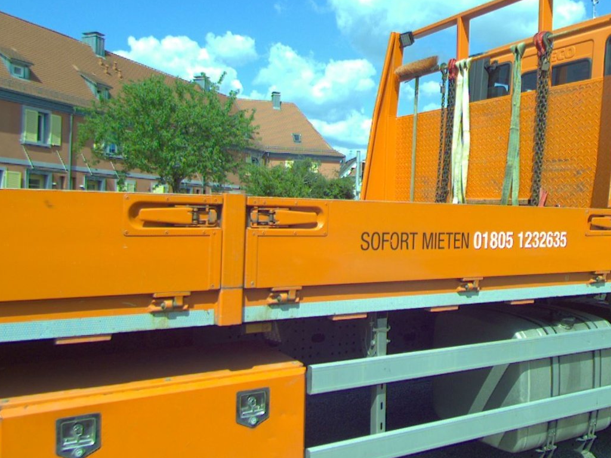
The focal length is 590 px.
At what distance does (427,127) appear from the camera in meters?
4.75

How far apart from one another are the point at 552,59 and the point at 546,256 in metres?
1.58

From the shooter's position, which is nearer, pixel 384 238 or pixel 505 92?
pixel 384 238

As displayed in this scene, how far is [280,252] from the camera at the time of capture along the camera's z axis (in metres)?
2.03

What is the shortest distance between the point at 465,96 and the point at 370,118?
0.87 metres

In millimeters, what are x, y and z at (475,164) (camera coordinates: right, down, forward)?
(1269, -456, 4292)

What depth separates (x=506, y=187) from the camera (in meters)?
3.96

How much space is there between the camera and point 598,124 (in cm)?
337

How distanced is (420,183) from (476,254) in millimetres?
2454

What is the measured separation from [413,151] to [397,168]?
0.28 m

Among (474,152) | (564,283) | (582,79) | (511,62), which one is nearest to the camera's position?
(564,283)

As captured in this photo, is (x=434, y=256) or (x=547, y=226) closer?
(x=434, y=256)

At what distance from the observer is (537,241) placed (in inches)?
104

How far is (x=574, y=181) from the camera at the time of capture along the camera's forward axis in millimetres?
3492

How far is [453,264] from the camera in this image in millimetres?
2416

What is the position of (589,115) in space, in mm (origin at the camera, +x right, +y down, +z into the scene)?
(1714, -654, 3420)

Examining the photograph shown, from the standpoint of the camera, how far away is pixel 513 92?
466cm

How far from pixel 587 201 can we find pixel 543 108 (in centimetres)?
68

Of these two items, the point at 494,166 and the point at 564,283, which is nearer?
the point at 564,283

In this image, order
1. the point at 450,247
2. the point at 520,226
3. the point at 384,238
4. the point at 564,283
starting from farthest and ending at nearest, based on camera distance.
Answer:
the point at 564,283, the point at 520,226, the point at 450,247, the point at 384,238

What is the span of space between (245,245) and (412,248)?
0.73 meters

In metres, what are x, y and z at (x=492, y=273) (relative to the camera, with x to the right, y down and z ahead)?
(0.82, 0.19, 2.54)

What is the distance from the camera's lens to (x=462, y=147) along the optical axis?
4.37m
